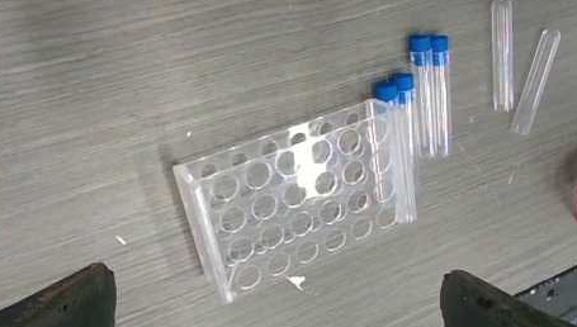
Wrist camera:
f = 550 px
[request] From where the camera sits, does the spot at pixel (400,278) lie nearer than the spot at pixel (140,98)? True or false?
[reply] false
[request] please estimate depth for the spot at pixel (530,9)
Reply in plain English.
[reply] About 385 millimetres from the camera.
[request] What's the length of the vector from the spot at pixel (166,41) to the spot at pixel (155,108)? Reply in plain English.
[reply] They're about 34 millimetres apart.
